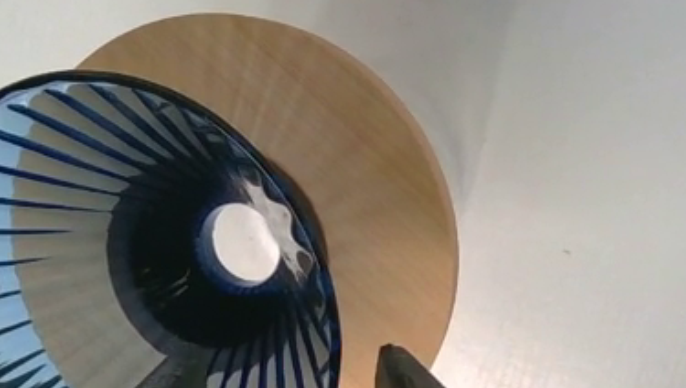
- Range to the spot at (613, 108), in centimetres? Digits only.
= 30.5
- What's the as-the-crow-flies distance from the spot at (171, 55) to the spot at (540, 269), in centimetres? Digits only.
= 18.7
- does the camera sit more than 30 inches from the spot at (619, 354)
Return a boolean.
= false
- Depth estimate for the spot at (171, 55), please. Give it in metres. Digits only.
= 0.191
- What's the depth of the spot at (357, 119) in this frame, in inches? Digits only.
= 7.2
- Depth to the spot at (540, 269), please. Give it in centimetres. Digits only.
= 32.0
